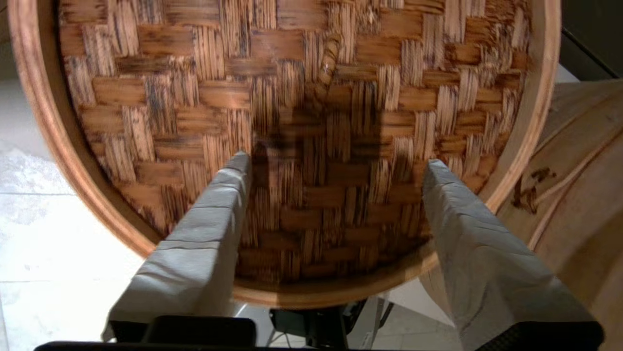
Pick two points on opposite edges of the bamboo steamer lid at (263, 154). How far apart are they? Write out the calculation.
Physical size ~ 25.7 cm
Edges: (54, 154), (528, 154)
Apparent size = 528 - 54 = 474 px
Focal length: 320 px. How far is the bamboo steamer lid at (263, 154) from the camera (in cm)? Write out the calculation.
Depth = focal length * physical size / apparent size = 320 * 25.7 / 474 = 17.4 cm
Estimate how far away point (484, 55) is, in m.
0.177
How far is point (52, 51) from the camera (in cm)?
14.3
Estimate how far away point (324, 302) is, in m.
0.191
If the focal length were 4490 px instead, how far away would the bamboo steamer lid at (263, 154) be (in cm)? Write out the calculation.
Depth = focal length * physical size / apparent size = 4490 * 25.7 / 474 = 243.4 cm
